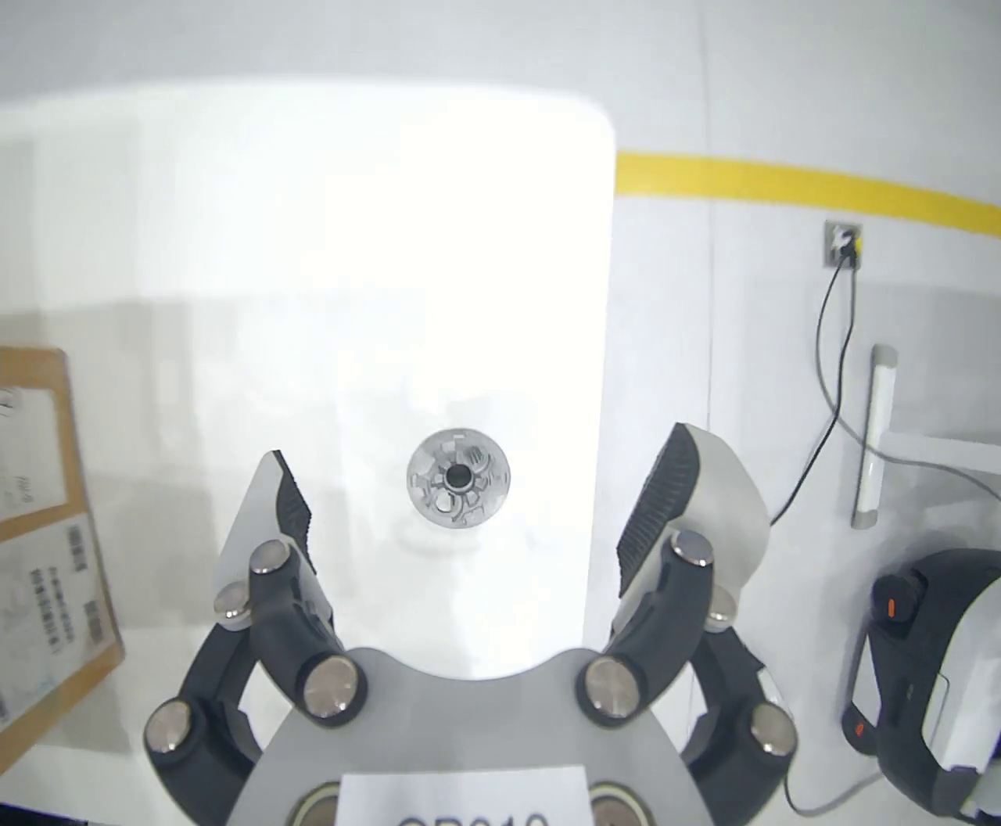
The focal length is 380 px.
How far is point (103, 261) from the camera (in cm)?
22.8
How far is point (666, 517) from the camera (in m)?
0.082
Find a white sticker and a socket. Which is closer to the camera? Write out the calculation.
White sticker: at (465, 799), depth ≈ 4.5 cm
Socket: at (837, 241), depth ≈ 85.3 cm
Compare the depths: 4.5 < 85.3
Answer: white sticker
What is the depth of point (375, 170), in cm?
23.8
